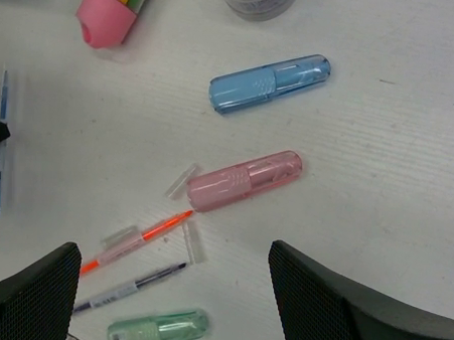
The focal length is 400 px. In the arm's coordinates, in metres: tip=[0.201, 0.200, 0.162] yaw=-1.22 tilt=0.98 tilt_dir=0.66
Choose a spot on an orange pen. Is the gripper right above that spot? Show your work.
Orange pen: pixel (135, 242)
Spot straight below the gripper: (262, 224)
Gap right in the picture ≈ -0.101 m
Gap up in the picture ≈ -0.016 m
Picture right, in the arm's axes = (cos(yaw), sin(yaw)) = (cos(-1.22), sin(-1.22)) = (0.344, -0.939)
Picture up, in the arm's axes = (-sin(yaw), cos(yaw)) = (0.939, 0.344)
Move = gap right × picture right + gap up × picture up = -0.101 × (0.344, -0.939) + (-0.016) × (0.939, 0.344) = (-0.050, 0.089) m
Goal = tip + move = (0.201, 0.200) + (-0.050, 0.089) = (0.151, 0.289) m
Distance to move = √((-0.050)² + 0.089²) = 0.102 m
Lined up (within 0.02 m)? 0.102 ≥ 0.02, so no
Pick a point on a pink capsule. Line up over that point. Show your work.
Pink capsule: pixel (246, 179)
Spot straight below the gripper: (262, 224)
Gap right in the picture ≈ -0.008 m
Gap up in the picture ≈ 0.033 m
Picture right, in the arm's axes = (cos(yaw), sin(yaw)) = (cos(-1.22), sin(-1.22)) = (0.344, -0.939)
Picture up, in the arm's axes = (-sin(yaw), cos(yaw)) = (0.939, 0.344)
Move = gap right × picture right + gap up × picture up = -0.008 × (0.344, -0.939) + 0.033 × (0.939, 0.344) = (0.028, 0.019) m
Goal = tip + move = (0.201, 0.200) + (0.028, 0.019) = (0.229, 0.219) m
Distance to move = √(0.028² + 0.019²) = 0.034 m
Already lined up (within 0.02 m)? 0.034 ≥ 0.02, so no
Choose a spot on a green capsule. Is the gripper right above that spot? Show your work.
Green capsule: pixel (158, 332)
Spot straight below the gripper: (262, 224)
Gap right in the picture ≈ -0.078 m
Gap up in the picture ≈ -0.084 m
Picture right, in the arm's axes = (cos(yaw), sin(yaw)) = (cos(-1.22), sin(-1.22)) = (0.344, -0.939)
Picture up, in the arm's axes = (-sin(yaw), cos(yaw)) = (0.939, 0.344)
Move = gap right × picture right + gap up × picture up = -0.078 × (0.344, -0.939) + (-0.084) × (0.939, 0.344) = (-0.106, 0.044) m
Goal = tip + move = (0.201, 0.200) + (-0.106, 0.044) = (0.095, 0.244) m
Distance to move = √((-0.106)² + 0.044²) = 0.115 m
Lined up (within 0.02 m)? 0.115 ≥ 0.02, so no
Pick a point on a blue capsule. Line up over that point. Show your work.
Blue capsule: pixel (271, 83)
Spot straight below the gripper: (262, 224)
Gap right in the picture ≈ 0.010 m
Gap up in the picture ≈ 0.098 m
Picture right, in the arm's axes = (cos(yaw), sin(yaw)) = (cos(-1.22), sin(-1.22)) = (0.344, -0.939)
Picture up, in the arm's axes = (-sin(yaw), cos(yaw)) = (0.939, 0.344)
Move = gap right × picture right + gap up × picture up = 0.010 × (0.344, -0.939) + 0.098 × (0.939, 0.344) = (0.095, 0.024) m
Goal = tip + move = (0.201, 0.200) + (0.095, 0.024) = (0.296, 0.224) m
Distance to move = √(0.095² + 0.024²) = 0.098 m
Already lined up (within 0.02 m)? 0.098 ≥ 0.02, so no
